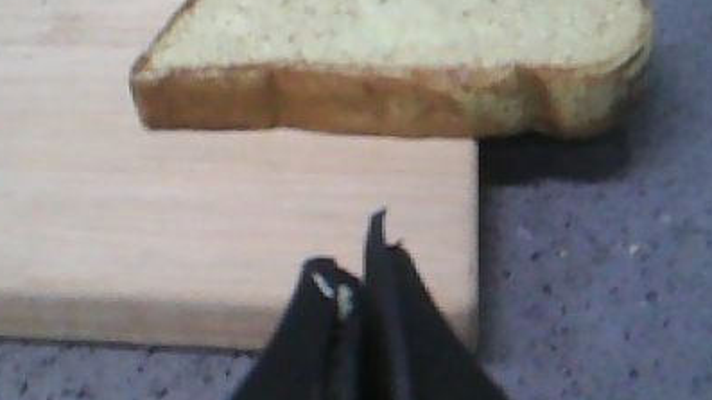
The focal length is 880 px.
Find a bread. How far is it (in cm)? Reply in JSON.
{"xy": [413, 29], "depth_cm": 25.7}
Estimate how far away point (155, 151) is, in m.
0.239
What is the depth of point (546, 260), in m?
0.217
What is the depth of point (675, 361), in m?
0.188
